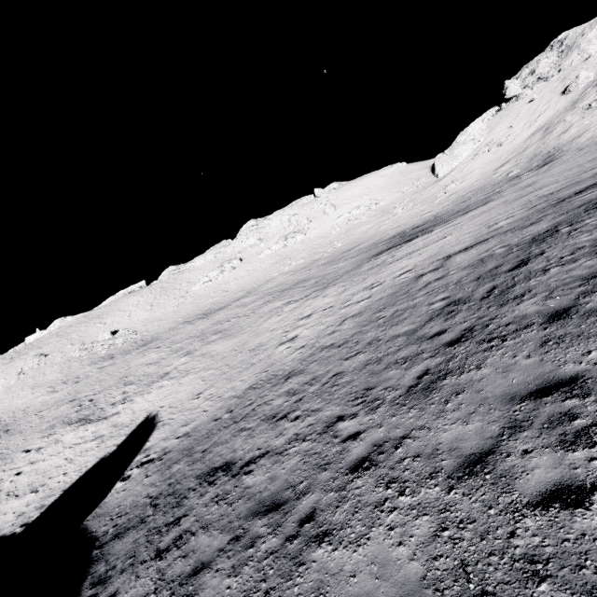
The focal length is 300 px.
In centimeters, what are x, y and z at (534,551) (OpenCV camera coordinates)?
(250, 269, 317)

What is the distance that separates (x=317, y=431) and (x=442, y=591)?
202 inches

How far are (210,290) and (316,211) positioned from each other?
32.8m

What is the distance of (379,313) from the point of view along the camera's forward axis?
14125mm

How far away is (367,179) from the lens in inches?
2955

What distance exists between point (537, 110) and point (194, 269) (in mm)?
72432

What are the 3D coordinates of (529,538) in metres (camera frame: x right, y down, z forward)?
(2.55, 2.65, 3.29)

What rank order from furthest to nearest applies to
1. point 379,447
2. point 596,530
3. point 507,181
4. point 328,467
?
point 507,181 > point 328,467 > point 379,447 > point 596,530

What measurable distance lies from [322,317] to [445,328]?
11502 mm

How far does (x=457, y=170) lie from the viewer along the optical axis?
2089 inches

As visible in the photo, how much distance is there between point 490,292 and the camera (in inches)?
369

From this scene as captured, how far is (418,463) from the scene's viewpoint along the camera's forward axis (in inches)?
202

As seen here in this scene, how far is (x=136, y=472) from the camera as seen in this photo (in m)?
15.2

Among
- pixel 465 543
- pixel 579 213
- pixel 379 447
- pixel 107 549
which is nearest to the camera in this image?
pixel 465 543

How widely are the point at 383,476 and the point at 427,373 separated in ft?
9.87

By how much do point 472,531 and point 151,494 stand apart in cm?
1237

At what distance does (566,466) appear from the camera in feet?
12.1

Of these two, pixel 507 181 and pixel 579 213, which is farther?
pixel 507 181

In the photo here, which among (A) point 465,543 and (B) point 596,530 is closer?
(B) point 596,530

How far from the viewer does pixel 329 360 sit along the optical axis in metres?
12.8

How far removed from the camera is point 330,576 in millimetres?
4289

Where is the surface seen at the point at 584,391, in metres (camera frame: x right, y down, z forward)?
(4.27, 1.38, 4.45)

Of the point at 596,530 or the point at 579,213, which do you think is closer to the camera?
the point at 596,530
